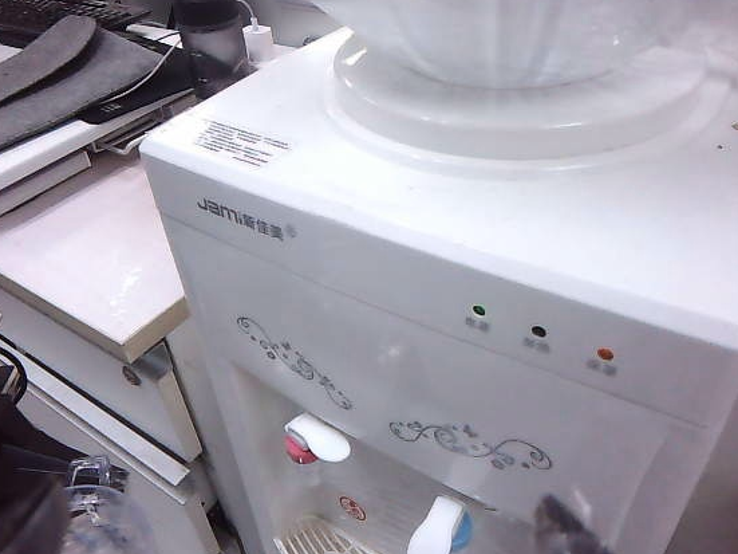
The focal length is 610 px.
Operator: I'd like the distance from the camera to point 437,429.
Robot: about 12.0 inches
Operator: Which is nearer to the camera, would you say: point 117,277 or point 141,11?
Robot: point 117,277
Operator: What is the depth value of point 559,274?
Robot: about 8.8 inches
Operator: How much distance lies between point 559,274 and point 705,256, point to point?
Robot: about 2.0 inches
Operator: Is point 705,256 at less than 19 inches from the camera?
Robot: yes
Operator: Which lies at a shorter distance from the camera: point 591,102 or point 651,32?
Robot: point 651,32
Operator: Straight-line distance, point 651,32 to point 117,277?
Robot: about 19.0 inches
